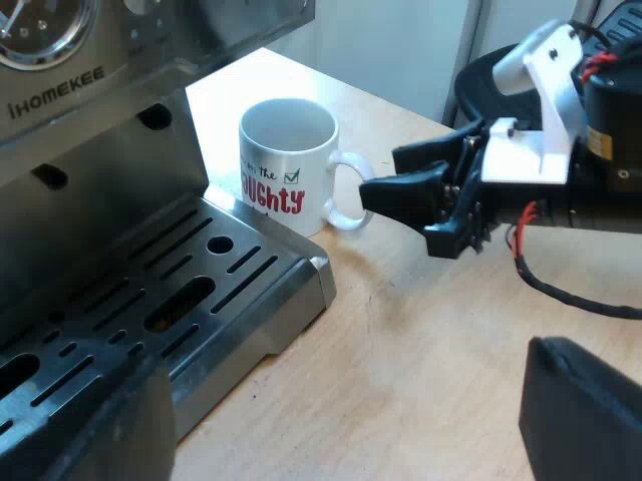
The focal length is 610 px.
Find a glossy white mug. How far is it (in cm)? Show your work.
Pixel: (288, 161)
Opposite edges: (240, 169), (360, 164)
Size in pixels = sqrt((360 - 240)**2 + (169 - 164)**2) = 120 px
Physical size ~ 9.9 cm
Depth = focal length * physical size / size in pixels = 610 * 9.9 / 120 = 50.3 cm
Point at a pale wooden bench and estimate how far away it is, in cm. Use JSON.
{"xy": [420, 351], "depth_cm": 45.1}
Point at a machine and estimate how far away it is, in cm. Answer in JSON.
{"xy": [90, 170], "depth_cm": 37.9}
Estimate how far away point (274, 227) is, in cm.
45.6
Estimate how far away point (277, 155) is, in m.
0.456
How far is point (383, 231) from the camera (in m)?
0.541
